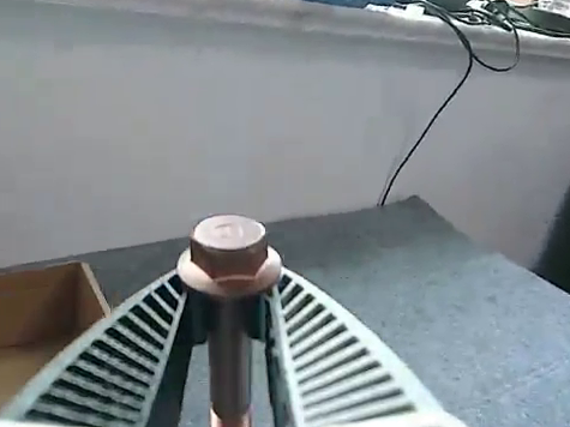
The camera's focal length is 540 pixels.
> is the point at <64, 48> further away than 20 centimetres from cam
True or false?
True.
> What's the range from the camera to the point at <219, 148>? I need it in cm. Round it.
About 57 centimetres.
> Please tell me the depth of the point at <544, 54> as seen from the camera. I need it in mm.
Depth: 854 millimetres.
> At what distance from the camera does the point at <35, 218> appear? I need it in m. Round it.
0.48 metres or so.
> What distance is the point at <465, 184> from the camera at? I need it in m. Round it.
About 0.91 metres.
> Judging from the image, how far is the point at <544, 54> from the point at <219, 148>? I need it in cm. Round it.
I'd say 57 centimetres.
